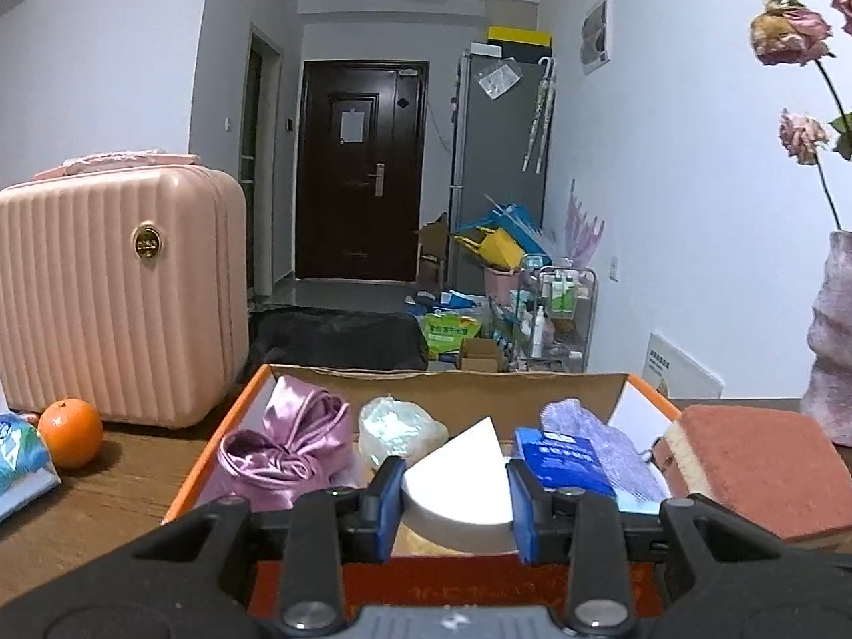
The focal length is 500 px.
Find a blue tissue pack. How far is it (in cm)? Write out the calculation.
Position in the image: (561, 460)
Opposite edges: (514, 454), (602, 469)
Apparent span = sqrt((602 - 514)^2 + (469 - 454)^2) = 89 px
Actual span ≈ 5.4 cm
Depth = focal length * actual span / apparent span = 500 * 5.4 / 89 = 30.3 cm
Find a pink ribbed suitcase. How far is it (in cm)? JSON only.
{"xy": [109, 282], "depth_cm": 34.4}
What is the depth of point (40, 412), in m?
0.377
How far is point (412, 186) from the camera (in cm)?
448.0
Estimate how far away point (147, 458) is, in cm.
36.2
